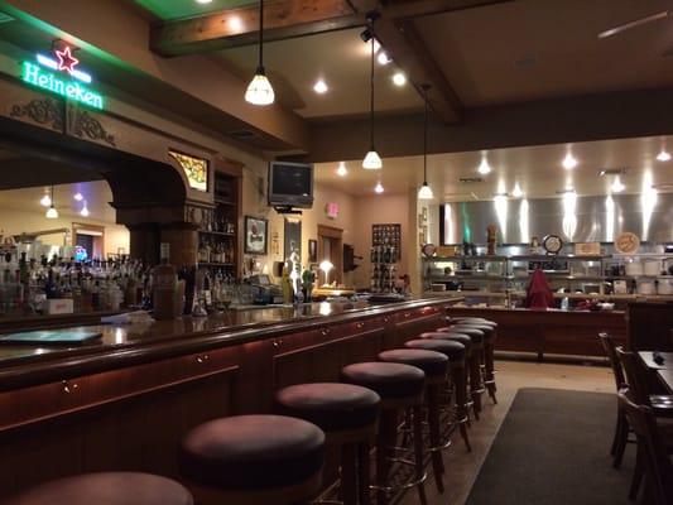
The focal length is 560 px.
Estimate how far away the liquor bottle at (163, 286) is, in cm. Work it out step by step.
Endpoints: (165, 243), (164, 319)
Real span ≈ 35.9 cm
Span in the image = √((165 - 164)² + (319 - 243)²) = 76 px
Depth = focal length × real span / span in the image = 560 × 35.9 / 76 = 264.5 cm
